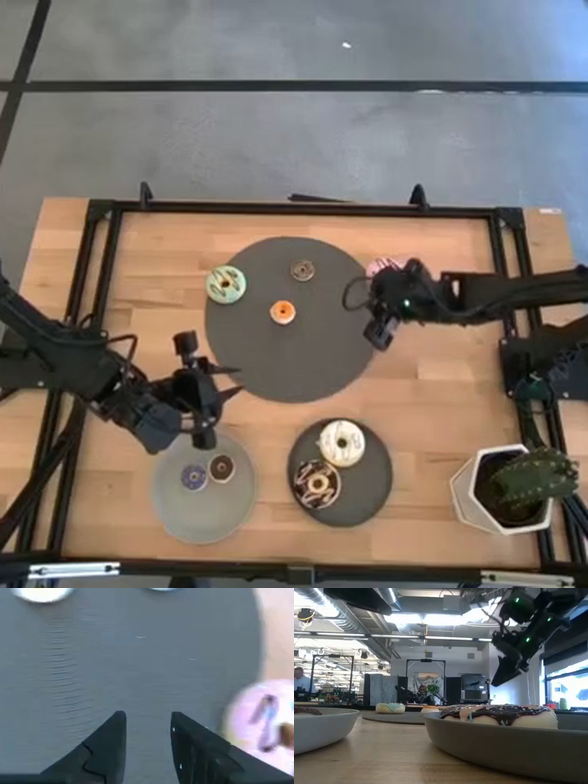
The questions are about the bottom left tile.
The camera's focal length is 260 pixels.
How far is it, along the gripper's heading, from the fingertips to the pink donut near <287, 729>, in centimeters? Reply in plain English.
Only counting the approach direction, the pink donut near <287, 729> is forward of the fingertip plane by 4.8 centimeters.

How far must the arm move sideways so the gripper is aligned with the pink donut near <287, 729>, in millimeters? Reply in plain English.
The left/right gap between the gripper fingers and the pink donut near <287, 729> measures 93 millimeters right.

